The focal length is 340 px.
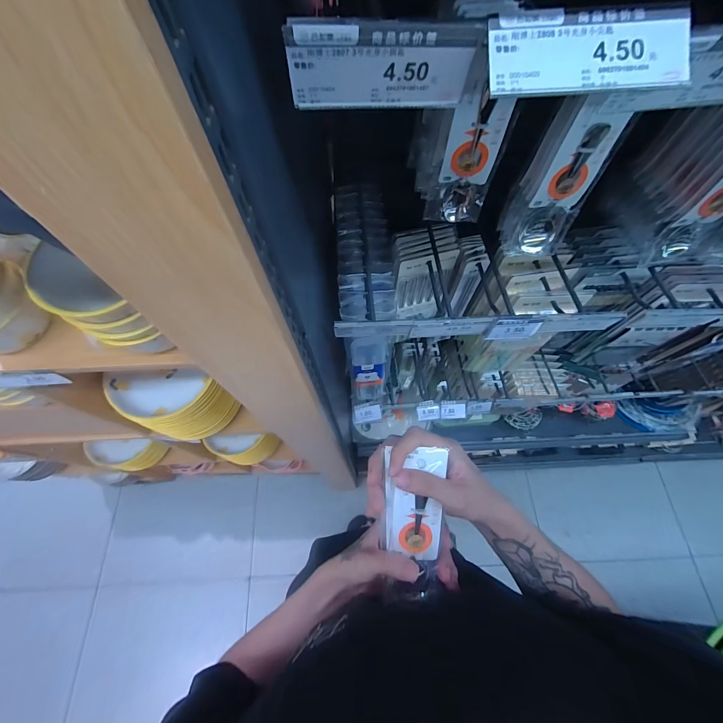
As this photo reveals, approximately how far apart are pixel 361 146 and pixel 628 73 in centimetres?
54.1

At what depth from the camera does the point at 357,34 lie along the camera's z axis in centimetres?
16.9

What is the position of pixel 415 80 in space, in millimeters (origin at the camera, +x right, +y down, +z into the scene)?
(31, -161, 192)

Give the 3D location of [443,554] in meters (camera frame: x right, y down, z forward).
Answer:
(0.086, 0.202, 0.353)

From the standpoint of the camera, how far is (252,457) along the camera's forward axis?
1.037 meters

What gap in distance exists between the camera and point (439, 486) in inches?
12.63

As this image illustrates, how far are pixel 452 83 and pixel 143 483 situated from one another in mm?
1723

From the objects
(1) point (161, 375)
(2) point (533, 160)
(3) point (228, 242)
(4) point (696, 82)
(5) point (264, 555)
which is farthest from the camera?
(5) point (264, 555)

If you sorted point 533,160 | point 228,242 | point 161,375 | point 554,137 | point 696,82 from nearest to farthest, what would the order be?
1. point 228,242
2. point 696,82
3. point 554,137
4. point 533,160
5. point 161,375

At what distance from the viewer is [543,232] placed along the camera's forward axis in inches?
14.50

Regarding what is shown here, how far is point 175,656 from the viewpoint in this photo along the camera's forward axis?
1.324m

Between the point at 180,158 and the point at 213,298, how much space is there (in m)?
0.086

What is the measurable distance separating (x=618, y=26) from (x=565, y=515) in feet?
6.911

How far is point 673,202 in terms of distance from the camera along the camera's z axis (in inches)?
15.21

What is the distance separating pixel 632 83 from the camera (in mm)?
169

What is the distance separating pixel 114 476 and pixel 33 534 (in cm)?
57.3

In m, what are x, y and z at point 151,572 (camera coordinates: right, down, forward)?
(-0.898, 0.905, 1.439)

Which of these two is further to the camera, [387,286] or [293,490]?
[293,490]

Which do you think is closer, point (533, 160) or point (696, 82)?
point (696, 82)

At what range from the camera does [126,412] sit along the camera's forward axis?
1.947 feet

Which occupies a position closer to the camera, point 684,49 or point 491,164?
point 684,49

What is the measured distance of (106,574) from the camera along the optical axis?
1.387 m

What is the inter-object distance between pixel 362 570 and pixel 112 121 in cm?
39.7
